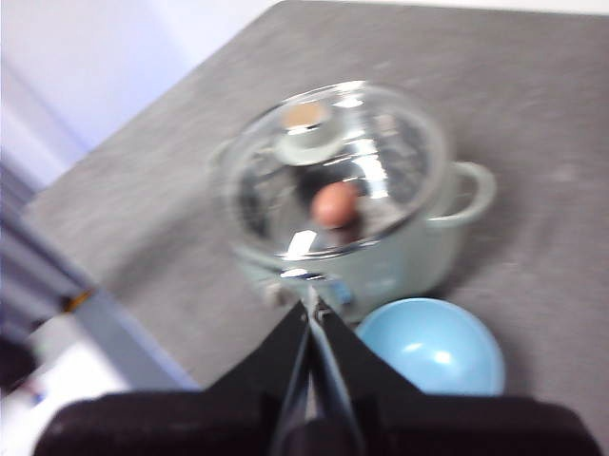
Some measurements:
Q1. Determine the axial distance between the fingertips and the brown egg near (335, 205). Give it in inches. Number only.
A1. 12.4

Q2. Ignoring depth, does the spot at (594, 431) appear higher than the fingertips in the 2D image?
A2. no

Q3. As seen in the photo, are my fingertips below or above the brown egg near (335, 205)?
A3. below

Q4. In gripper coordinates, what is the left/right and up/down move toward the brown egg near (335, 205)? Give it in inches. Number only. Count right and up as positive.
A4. 1.0, -2.8

